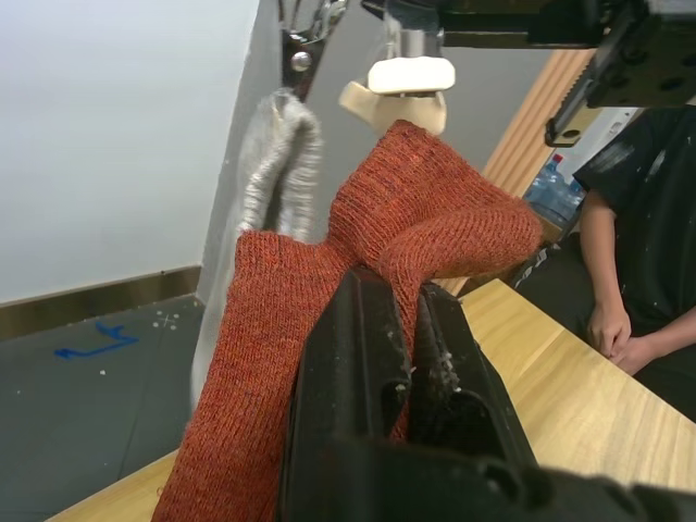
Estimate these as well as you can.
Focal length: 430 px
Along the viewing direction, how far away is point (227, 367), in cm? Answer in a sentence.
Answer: Point (227, 367) has a depth from the camera of 8.5 cm.
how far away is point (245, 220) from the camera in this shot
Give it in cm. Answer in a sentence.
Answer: Point (245, 220) sits 12.2 cm from the camera.
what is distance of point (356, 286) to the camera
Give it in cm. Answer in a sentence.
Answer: The camera sees point (356, 286) at a depth of 8.3 cm.
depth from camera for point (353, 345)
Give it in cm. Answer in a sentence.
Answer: The photo places point (353, 345) at a depth of 6.6 cm.
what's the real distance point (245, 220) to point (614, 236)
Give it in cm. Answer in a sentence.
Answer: Between point (245, 220) and point (614, 236), the distance is 95.0 cm.
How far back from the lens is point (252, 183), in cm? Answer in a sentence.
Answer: The distance from the camera to point (252, 183) is 12.3 cm.
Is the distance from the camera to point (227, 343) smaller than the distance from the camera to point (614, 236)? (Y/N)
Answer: Y
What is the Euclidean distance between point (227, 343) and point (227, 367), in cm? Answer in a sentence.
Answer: Between point (227, 343) and point (227, 367), the distance is 0.5 cm.
